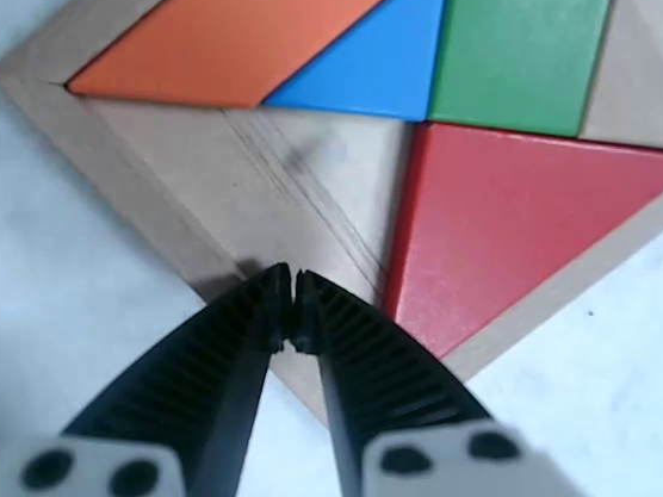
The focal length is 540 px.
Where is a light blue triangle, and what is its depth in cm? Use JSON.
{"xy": [376, 70], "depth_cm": 11.8}
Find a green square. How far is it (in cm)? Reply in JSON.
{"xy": [525, 17], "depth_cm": 12.1}
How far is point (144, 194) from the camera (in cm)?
11.8
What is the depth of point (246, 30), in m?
0.11
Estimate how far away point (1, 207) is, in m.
0.11
